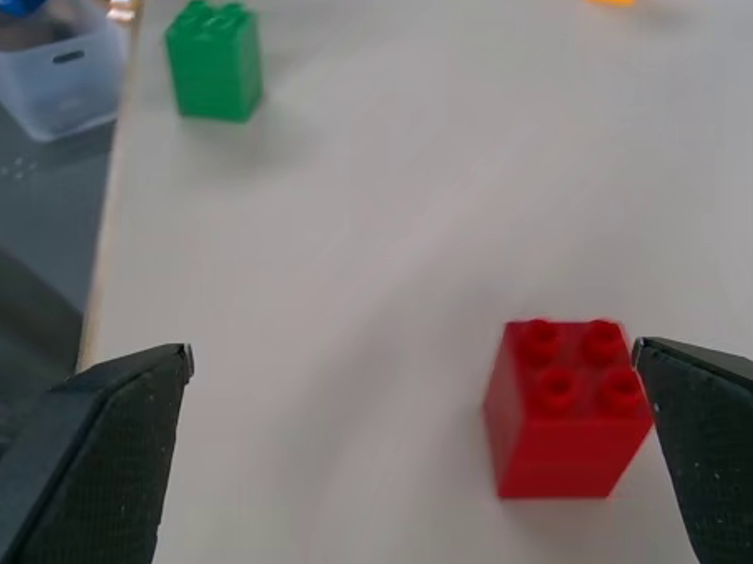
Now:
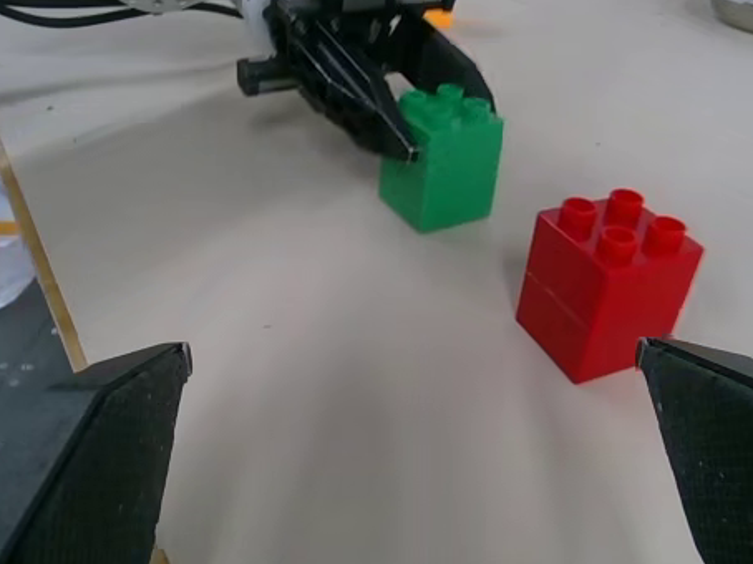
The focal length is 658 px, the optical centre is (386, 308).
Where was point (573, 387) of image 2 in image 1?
[497, 503]
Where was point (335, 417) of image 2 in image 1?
[257, 461]
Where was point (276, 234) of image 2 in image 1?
[309, 243]
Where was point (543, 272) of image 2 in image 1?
[500, 383]
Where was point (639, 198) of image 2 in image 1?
[618, 334]
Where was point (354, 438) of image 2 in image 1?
[261, 489]
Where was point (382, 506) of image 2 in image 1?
out of view
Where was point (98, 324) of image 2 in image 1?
[116, 304]
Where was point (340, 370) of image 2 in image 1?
[287, 414]
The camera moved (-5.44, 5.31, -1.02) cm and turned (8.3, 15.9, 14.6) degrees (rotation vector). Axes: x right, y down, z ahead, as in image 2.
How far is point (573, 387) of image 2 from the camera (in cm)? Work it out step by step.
Match in image 1: (497, 503)
Lens distortion: small
Corrected for the turn = (497, 503) rotated by (-8.3, -15.9, -14.6) degrees = (375, 594)
Parallax in y = 594 - 387 = 207 px
Pixels from centre = 594 - 308 = 286 px
Depth = (focal length · move down - pixels from centre · move ahead) / parallax = (658 · 5.31 - 286 · (-1.02)) / 207 = (3493.98 - (-291.72)) / 207 = 3785.7 / 207 = 18.3 cm
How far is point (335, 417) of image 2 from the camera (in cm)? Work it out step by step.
Match in image 1: (257, 461)
Lens distortion: small
Corrected for the turn = (257, 461) rotated by (-8.3, -15.9, -14.6) degrees = (105, 643)
Parallax in x = 105 - 335 = -230 px
Pixels from centre = 105 - 386 = -281 px
Depth = (focal length · move right - pixels from centre · move ahead) / parallax = (658 · (-5.44) - (-281) · (-1.02)) / (-230) = (-3579.52 - 286.62) / (-230) = -3866.14 / (-230) = 16.8 cm
